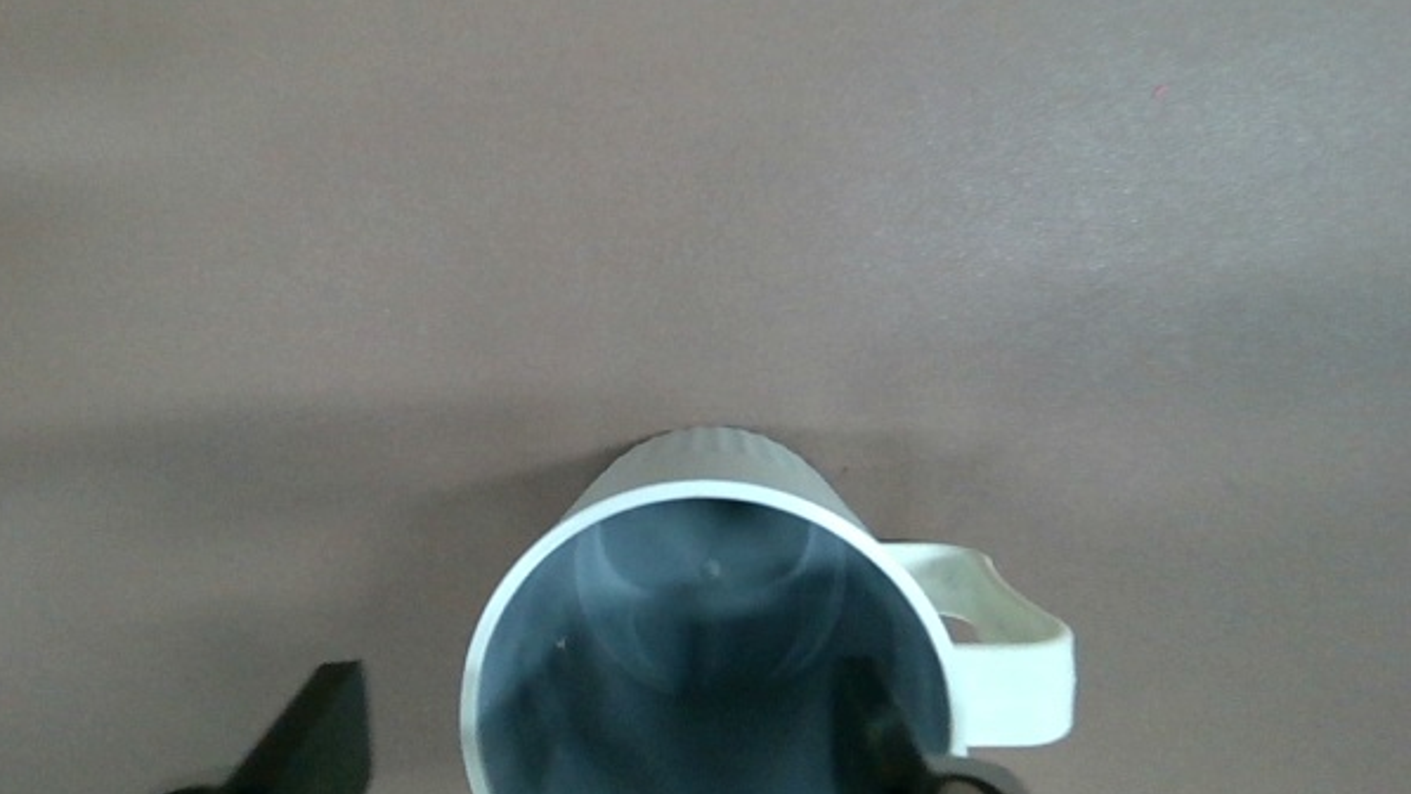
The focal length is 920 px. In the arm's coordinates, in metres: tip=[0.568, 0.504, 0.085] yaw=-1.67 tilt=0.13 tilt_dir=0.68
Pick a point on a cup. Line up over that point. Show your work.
Cup: at (646, 705)
Where the gripper would land: (642, 575)
Gap right in the picture: about 0.003 m
Gap up in the picture: about -0.025 m
Picture right, in the arm's axes = (cos(yaw), sin(yaw)) = (cos(-1.67), sin(-1.67)) = (-0.099, -0.995)
Picture up, in the arm's axes = (-sin(yaw), cos(yaw)) = (0.995, -0.099)
Move = gap right * picture right + gap up * picture up = 0.003 * (-0.099, -0.995) + (-0.025) * (0.995, -0.099) = (-0.025, -0.001) m
New position = tip + move = (0.568, 0.504) + (-0.025, -0.001) = (0.543, 0.503) m
Length of the move = sqrt((-0.025)^2 + (-0.001)^2) = 0.025 m
Lined up before the move (within 0.02 m)? 0.025 >= 0.02, so no
